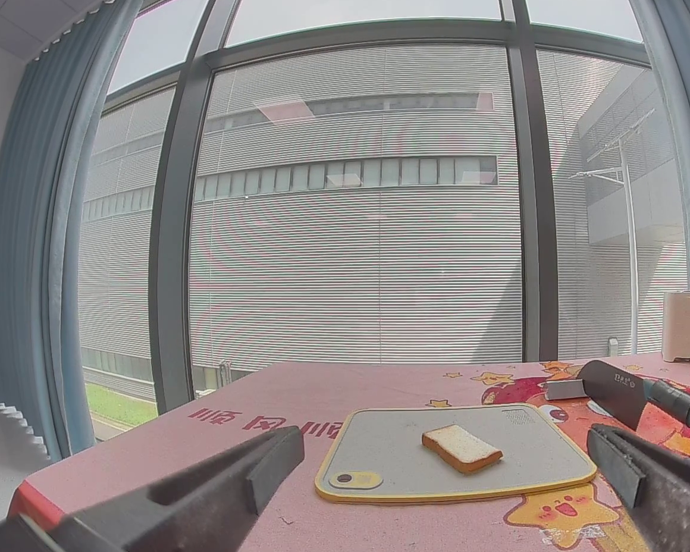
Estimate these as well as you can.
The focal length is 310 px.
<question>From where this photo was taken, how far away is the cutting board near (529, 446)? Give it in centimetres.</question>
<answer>About 25.1 cm.</answer>
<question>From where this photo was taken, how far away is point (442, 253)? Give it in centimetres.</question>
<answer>About 102.7 cm.</answer>
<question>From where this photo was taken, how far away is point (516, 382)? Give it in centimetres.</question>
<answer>About 47.3 cm.</answer>
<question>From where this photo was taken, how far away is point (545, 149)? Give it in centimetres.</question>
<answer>About 83.5 cm.</answer>
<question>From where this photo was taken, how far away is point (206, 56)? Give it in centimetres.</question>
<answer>About 134.3 cm.</answer>
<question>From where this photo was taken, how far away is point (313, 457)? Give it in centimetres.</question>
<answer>About 29.8 cm.</answer>
